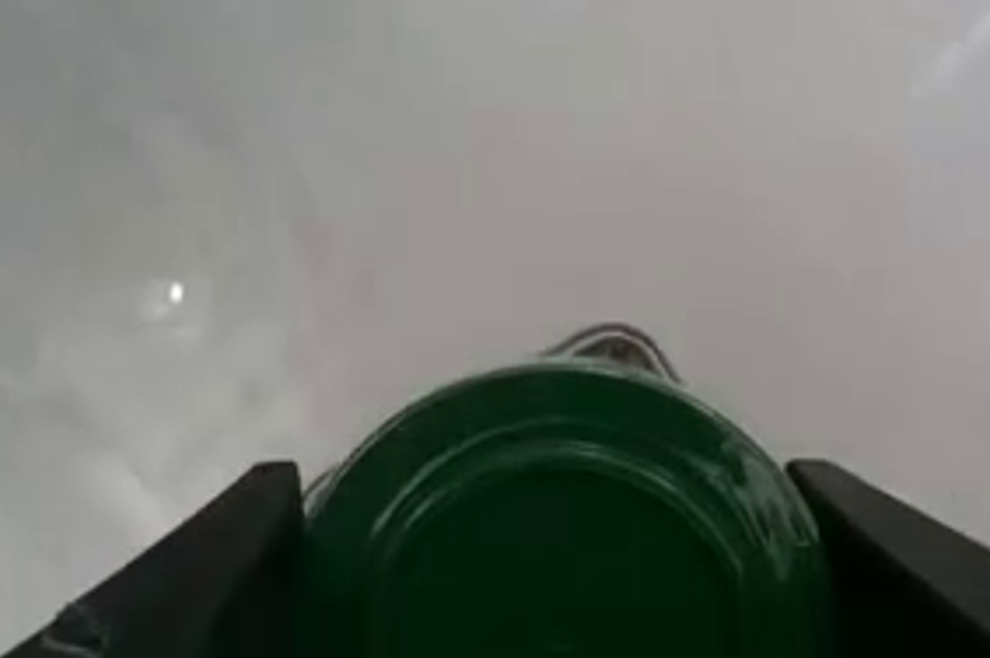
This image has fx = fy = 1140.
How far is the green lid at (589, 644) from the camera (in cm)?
9.0
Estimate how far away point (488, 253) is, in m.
0.306
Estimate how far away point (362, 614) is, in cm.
8.8
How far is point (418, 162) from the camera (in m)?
0.313
